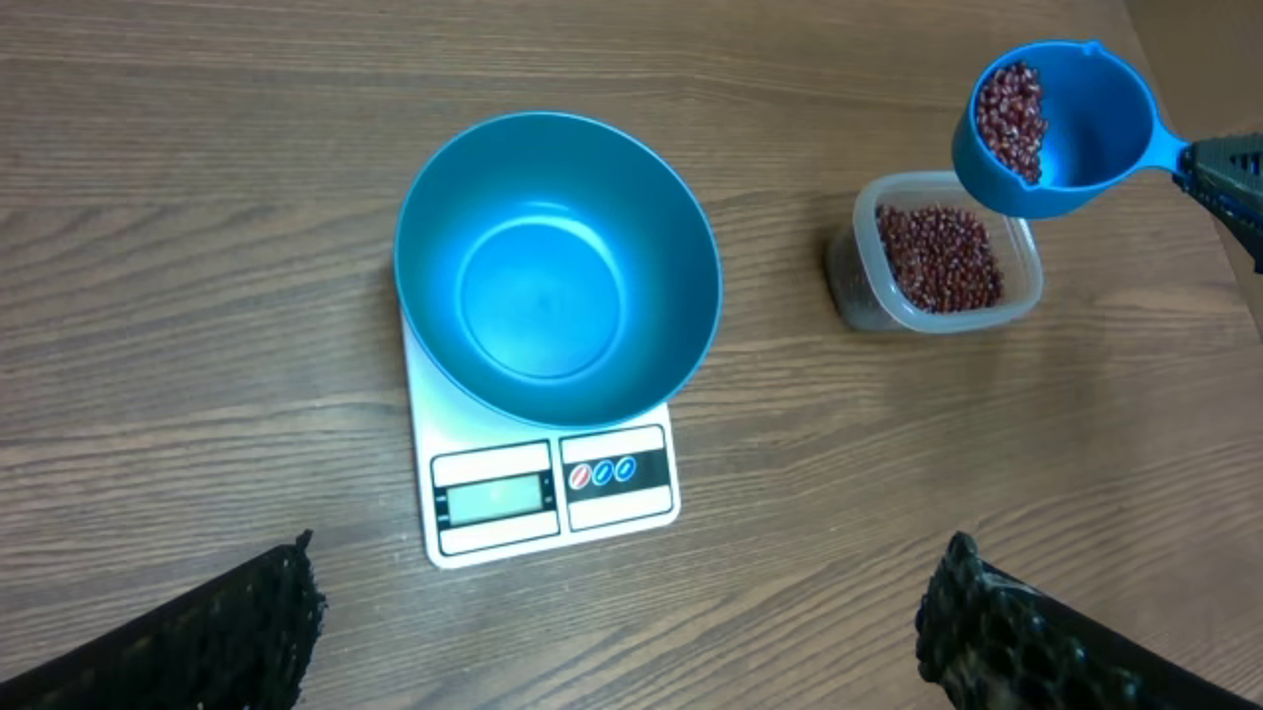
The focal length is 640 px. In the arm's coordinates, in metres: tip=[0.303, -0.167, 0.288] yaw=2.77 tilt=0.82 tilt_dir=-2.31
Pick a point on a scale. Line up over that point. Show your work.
Scale: at (533, 490)
Where the gripper would land: (442, 555)
Gap right in the image: about 0.048 m
Gap up in the image: about 0.037 m
Image right, in the arm's axes = (cos(yaw), sin(yaw)) = (cos(2.77), sin(2.77)) = (-0.932, 0.363)
Image up, in the arm's axes = (-sin(yaw), cos(yaw)) = (-0.363, -0.932)
Move = gap right * image right + gap up * image up = 0.048 * (-0.932, 0.363) + 0.037 * (-0.363, -0.932) = (-0.058, -0.017) m
Target = tip + move = (0.303, -0.167) + (-0.058, -0.017) = (0.245, -0.184) m
Distance to move = sqrt((-0.058)^2 + (-0.017)^2) = 0.060 m
Lined up before moving (within 0.02 m)? 0.060 >= 0.02, so no
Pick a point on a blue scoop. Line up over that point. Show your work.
Blue scoop: at (1108, 139)
Where the gripper would land: (442, 555)
Gap right in the image: about 0.291 m
Gap up in the image: about 0.209 m
Image right, in the arm's axes = (cos(yaw), sin(yaw)) = (cos(2.77), sin(2.77)) = (-0.932, 0.363)
Image up, in the arm's axes = (-sin(yaw), cos(yaw)) = (-0.363, -0.932)
Move = gap right * image right + gap up * image up = 0.291 * (-0.932, 0.363) + 0.209 * (-0.363, -0.932) = (-0.347, -0.089) m
Target = tip + move = (0.303, -0.167) + (-0.347, -0.089) = (-0.044, -0.256) m
Distance to move = sqrt((-0.347)^2 + (-0.089)^2) = 0.358 m
Lined up before moving (within 0.02 m)? 0.358 >= 0.02, so no
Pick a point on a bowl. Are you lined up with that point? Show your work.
Bowl: at (559, 279)
Where the gripper would land: (442, 555)
Gap right in the image: about 0.050 m
Gap up in the image: about 0.158 m
Image right, in the arm's axes = (cos(yaw), sin(yaw)) = (cos(2.77), sin(2.77)) = (-0.932, 0.363)
Image up, in the arm's axes = (-sin(yaw), cos(yaw)) = (-0.363, -0.932)
Move = gap right * image right + gap up * image up = 0.050 * (-0.932, 0.363) + 0.158 * (-0.363, -0.932) = (-0.104, -0.129) m
Target = tip + move = (0.303, -0.167) + (-0.104, -0.129) = (0.199, -0.296) m
Distance to move = sqrt((-0.104)^2 + (-0.129)^2) = 0.166 m
Lined up (within 0.02 m)? 0.166 >= 0.02, so no
